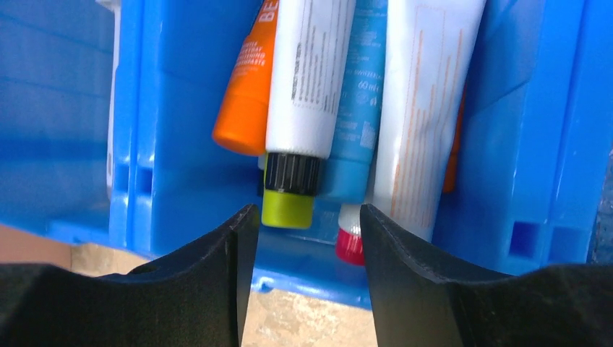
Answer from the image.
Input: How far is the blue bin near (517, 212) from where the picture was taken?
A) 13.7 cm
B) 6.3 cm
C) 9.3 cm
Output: C)
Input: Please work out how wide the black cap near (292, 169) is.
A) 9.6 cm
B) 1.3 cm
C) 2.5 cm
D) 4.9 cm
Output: C)
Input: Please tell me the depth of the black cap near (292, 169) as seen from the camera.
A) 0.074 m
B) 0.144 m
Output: B)
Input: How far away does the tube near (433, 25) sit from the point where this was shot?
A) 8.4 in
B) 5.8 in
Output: B)
